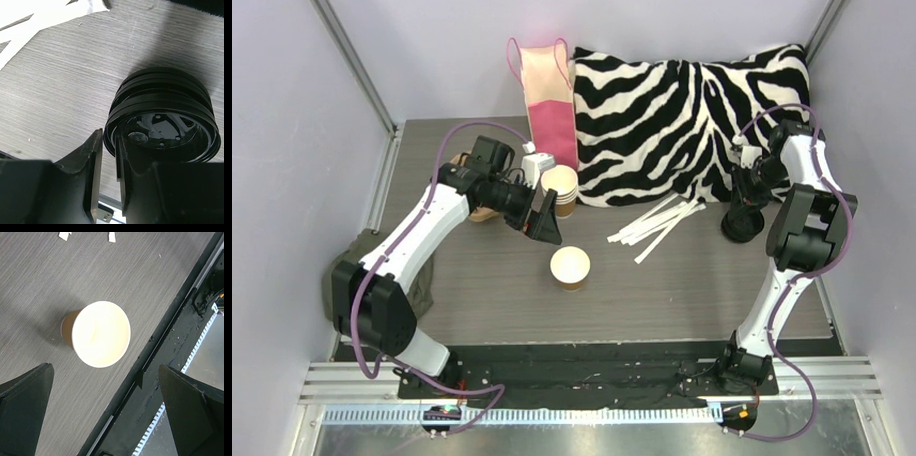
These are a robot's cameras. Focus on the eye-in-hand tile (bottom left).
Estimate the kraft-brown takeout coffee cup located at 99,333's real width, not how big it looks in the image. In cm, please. 8.6 cm
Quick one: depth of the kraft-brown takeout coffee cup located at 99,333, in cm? 32.3 cm
